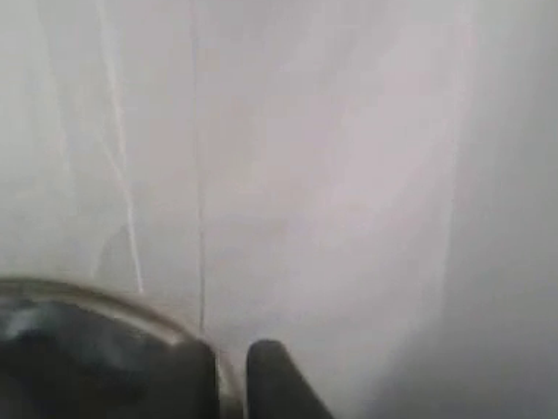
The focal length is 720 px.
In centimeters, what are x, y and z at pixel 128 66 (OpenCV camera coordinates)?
(-9.0, -8.6, 42.8)

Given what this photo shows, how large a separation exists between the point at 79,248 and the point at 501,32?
1.065 feet

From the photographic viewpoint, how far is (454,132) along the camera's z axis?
410mm

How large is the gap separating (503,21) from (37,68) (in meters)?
0.271

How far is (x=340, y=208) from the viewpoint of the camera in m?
0.455

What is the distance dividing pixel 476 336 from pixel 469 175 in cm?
12.4

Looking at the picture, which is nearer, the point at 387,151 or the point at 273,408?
the point at 273,408

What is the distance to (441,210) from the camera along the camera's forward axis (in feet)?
1.446

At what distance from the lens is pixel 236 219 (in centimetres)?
47.7

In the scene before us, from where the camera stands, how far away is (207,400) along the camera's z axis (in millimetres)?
98

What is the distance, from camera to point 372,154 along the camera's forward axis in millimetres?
428

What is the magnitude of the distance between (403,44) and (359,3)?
3.2 centimetres

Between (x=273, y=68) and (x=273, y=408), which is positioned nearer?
(x=273, y=408)

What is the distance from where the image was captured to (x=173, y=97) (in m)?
0.433

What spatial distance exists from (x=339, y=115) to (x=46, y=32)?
0.182 metres

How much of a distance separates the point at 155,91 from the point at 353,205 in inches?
5.52

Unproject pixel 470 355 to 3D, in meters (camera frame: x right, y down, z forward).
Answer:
(0.128, 0.098, 0.501)

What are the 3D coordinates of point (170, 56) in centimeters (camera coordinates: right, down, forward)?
(-6.3, -8.9, 41.7)

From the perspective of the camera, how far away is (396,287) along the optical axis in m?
0.482

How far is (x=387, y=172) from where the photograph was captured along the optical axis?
0.433 m
